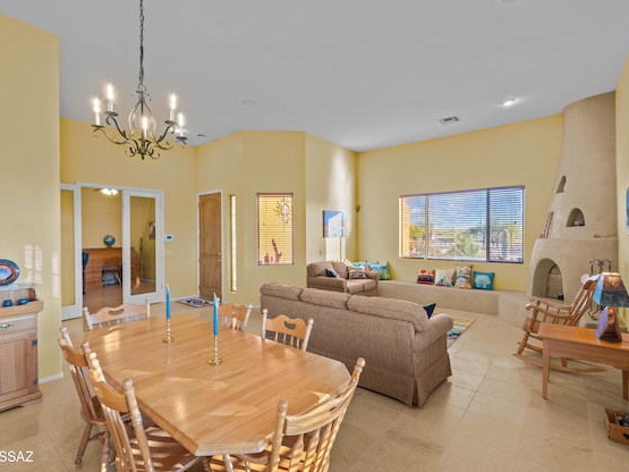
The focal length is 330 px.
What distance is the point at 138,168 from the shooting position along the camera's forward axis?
6.39 meters

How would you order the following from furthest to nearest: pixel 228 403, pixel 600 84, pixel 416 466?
pixel 600 84
pixel 416 466
pixel 228 403

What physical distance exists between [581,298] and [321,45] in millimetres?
3939

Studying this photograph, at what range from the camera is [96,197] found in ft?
25.2

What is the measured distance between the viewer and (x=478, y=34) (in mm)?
3515

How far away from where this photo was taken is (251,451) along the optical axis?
1171mm

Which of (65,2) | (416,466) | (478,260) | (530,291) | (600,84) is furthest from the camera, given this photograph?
(478,260)

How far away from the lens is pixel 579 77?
4571 millimetres

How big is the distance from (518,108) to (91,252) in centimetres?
945

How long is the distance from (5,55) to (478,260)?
25.0ft

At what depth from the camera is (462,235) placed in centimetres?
700

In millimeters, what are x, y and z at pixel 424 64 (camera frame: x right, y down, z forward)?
(1322, -2080, 4081)

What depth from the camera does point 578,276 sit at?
488 cm

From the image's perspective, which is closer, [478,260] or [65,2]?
[65,2]

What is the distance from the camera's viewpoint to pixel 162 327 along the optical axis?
255cm

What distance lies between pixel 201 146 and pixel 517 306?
6.80 m

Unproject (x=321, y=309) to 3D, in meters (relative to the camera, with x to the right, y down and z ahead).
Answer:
(0.06, 0.75, 3.40)

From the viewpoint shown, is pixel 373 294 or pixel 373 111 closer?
pixel 373 111

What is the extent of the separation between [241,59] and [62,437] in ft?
13.1

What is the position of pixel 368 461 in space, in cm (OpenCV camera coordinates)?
(35, 149, 220)

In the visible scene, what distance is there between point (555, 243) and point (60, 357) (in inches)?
262

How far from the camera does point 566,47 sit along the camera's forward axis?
3.82 m

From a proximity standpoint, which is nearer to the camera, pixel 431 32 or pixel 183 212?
pixel 431 32
